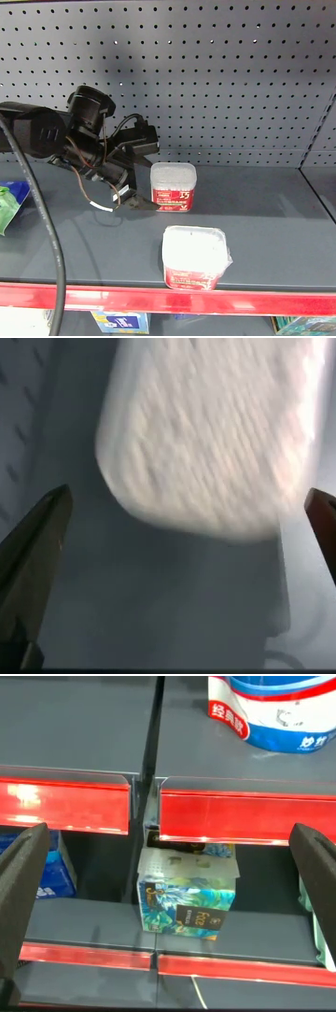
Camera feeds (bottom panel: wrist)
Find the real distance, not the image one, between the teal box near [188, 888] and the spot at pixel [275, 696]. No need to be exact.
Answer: ~25 centimeters.
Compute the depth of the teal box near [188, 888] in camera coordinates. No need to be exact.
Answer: ~41 centimeters.
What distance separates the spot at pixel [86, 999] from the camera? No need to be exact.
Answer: ~82 centimeters.
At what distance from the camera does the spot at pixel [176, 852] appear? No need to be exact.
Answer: ~42 centimeters.
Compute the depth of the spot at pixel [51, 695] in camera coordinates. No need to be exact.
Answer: ~29 centimeters.
